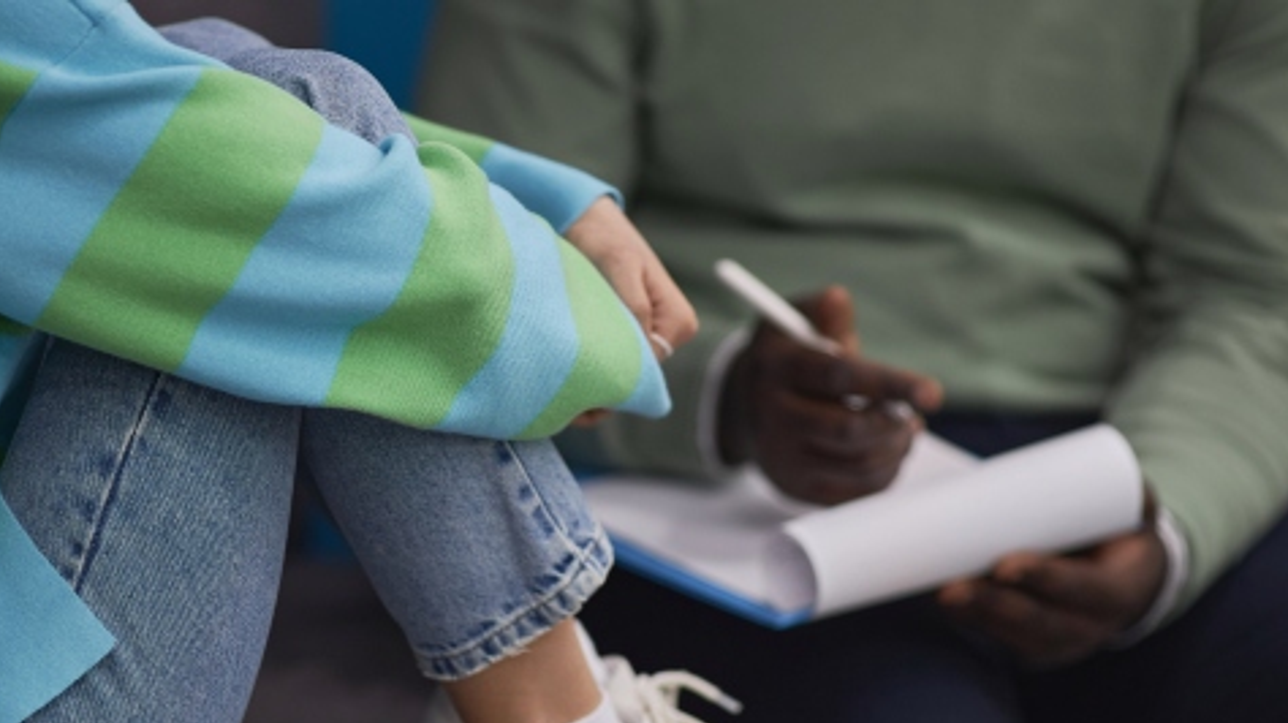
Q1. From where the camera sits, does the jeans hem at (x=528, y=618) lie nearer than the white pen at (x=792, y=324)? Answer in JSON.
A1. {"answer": true}

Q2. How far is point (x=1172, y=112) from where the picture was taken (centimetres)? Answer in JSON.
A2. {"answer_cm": 195.7}

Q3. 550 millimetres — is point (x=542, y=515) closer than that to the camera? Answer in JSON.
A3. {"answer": false}

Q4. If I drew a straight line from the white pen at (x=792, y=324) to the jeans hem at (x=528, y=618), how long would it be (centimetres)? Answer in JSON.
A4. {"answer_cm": 38.4}

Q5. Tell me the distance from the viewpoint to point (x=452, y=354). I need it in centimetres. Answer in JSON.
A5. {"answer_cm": 129.9}

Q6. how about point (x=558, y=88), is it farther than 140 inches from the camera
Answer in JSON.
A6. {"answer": false}

